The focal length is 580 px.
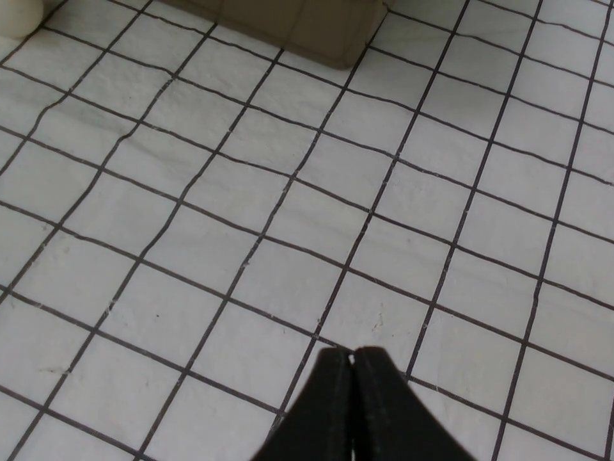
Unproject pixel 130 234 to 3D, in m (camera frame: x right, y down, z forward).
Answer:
(-0.091, 0.002, 0.305)

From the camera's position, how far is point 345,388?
9.5 centimetres

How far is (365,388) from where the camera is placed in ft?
0.31

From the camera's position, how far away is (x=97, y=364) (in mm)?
270

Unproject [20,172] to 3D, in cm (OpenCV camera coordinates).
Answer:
(-15.3, -3.1, 32.1)

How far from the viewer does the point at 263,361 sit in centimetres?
27.4

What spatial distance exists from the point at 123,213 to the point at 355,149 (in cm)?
13.5

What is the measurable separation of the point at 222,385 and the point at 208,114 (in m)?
0.16

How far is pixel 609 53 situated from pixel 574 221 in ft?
0.48

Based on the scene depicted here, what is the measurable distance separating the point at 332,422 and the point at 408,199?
0.25m

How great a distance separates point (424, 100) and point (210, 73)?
13.4cm

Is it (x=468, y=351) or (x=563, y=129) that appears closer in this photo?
(x=468, y=351)

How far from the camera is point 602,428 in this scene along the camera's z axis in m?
0.27

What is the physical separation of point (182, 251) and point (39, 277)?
0.07m

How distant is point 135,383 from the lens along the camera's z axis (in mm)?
266

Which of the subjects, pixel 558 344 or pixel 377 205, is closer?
pixel 558 344

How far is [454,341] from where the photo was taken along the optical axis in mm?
284

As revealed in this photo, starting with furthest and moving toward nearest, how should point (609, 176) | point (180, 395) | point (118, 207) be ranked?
point (609, 176), point (118, 207), point (180, 395)

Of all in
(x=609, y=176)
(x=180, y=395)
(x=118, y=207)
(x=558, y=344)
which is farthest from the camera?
(x=609, y=176)

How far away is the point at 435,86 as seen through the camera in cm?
37.0

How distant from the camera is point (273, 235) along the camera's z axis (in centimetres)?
30.8

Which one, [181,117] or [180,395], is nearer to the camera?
[180,395]

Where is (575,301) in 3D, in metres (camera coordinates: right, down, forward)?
(0.140, 0.037, 0.298)
